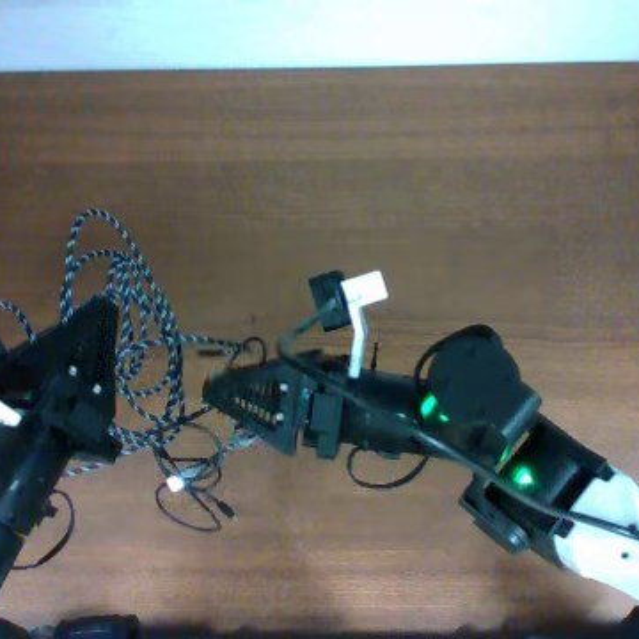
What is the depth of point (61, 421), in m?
0.458
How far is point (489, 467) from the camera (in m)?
0.526
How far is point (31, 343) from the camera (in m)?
0.510
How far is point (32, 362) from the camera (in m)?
0.478
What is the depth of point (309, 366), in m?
0.546
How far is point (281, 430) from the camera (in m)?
0.552
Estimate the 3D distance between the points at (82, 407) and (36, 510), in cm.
6.6
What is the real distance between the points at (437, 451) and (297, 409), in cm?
10.6
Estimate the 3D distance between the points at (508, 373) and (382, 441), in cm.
11.6
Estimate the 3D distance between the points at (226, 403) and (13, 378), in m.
0.149
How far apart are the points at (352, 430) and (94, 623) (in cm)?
32.0
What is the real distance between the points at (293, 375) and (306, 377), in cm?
0.9
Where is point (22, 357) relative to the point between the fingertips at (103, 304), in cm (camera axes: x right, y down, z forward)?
-3.9, 3.4, -4.3
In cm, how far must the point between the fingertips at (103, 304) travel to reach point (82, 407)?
7.8
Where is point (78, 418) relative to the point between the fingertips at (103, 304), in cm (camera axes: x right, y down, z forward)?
-0.6, 7.2, -3.6
